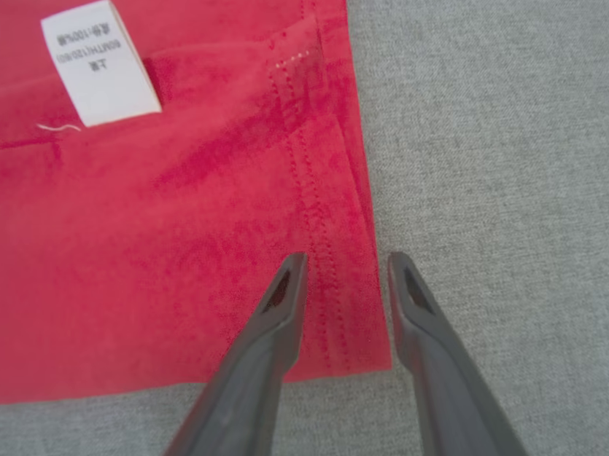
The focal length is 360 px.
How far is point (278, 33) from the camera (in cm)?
13.7
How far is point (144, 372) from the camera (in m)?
0.109
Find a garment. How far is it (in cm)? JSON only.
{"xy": [95, 241], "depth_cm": 11.6}
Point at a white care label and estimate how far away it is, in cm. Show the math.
Location: (98, 64)
Opposite edges: (63, 83), (134, 50)
Apparent span = √((134 - 63)² + (83 - 50)²) = 78 px
Physical span ≈ 2.5 cm
Distance = focal length × physical span / apparent span = 360 × 2.5 / 78 = 11.5 cm
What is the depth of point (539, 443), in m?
0.107
